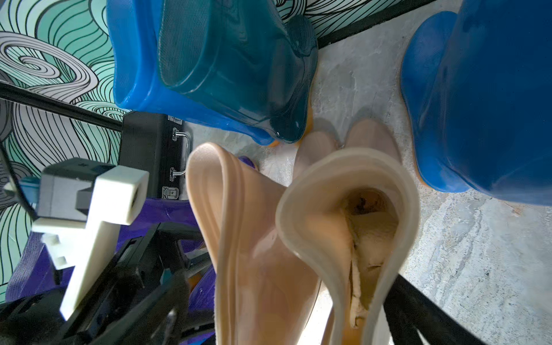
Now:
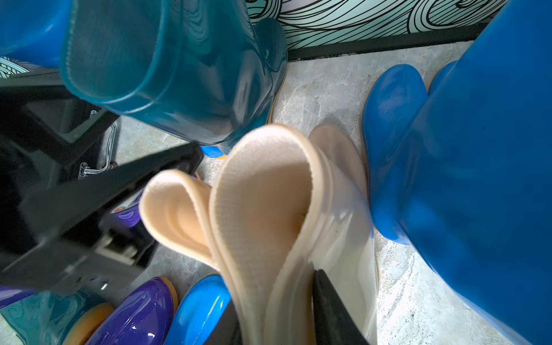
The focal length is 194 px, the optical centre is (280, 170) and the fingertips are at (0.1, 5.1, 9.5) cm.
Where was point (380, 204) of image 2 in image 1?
[424, 151]
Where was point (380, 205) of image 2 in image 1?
[423, 153]
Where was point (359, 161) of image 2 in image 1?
[402, 122]
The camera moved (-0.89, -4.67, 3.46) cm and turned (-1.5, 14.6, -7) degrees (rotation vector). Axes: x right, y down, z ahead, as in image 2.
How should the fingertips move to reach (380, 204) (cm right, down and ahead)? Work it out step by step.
In image 1: (424, 151)
Lens distortion: small, but non-square pixels can throw off triangulation
Depth by eye ≈ 25.1 cm
Right of the camera ≈ 13.0 cm
Down from the camera ≈ 4.1 cm
Offset = (right, down, depth) - fingertips = (13.0, 4.1, 25.1) - (0.1, 5.1, 9.5) = (12.9, -1.0, 15.6) cm
Between the fingers? no
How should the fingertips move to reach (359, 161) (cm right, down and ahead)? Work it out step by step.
In image 1: (402, 122)
Lens distortion: small, but non-square pixels can throw off triangulation
Depth by eye ≈ 31.1 cm
Right of the camera = (x - centre x) × depth / focal length = (359 - 280) × 31.1 / 194 = 12.7 cm
Down from the camera = (y - centre y) × depth / focal length = (161 - 170) × 31.1 / 194 = -1.4 cm
Offset = (right, down, depth) - fingertips = (12.7, -1.4, 31.1) - (0.1, 5.1, 9.5) = (12.6, -6.5, 21.6) cm
Between the fingers? no
